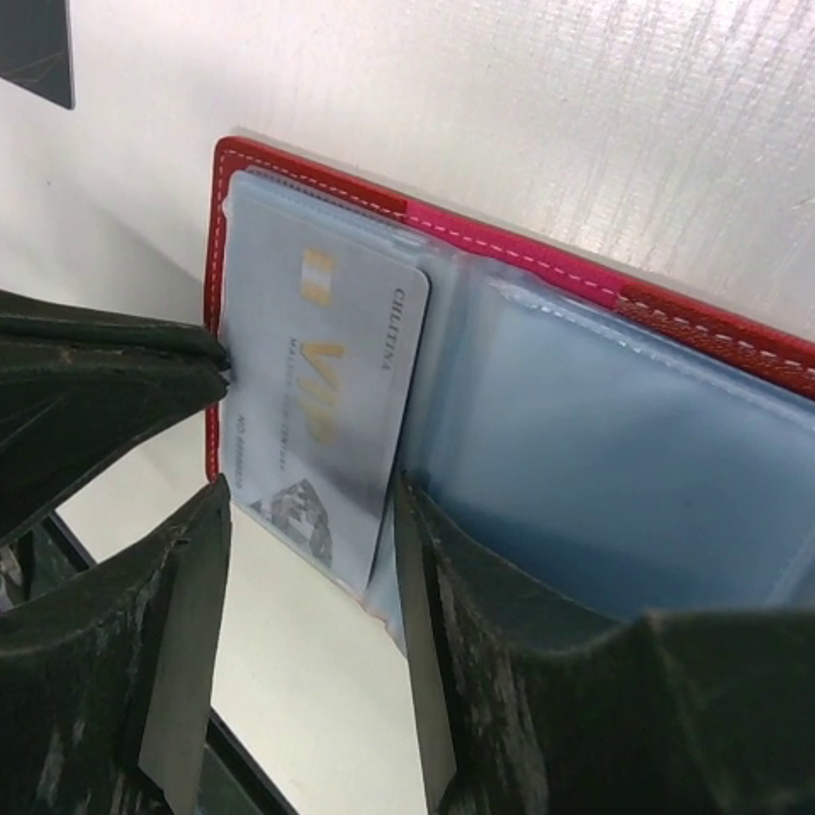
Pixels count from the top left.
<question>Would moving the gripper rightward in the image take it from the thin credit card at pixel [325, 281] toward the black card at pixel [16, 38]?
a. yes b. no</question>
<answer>b.</answer>
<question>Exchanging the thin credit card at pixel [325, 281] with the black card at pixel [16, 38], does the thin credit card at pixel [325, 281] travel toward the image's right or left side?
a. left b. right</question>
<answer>a.</answer>
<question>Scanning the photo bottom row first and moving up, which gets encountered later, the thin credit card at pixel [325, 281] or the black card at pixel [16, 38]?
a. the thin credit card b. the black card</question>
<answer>b.</answer>
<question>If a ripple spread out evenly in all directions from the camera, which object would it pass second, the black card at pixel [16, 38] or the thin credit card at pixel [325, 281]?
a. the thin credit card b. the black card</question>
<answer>b.</answer>
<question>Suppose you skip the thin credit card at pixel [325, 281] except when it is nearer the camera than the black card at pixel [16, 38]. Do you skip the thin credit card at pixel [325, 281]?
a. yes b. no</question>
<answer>b.</answer>
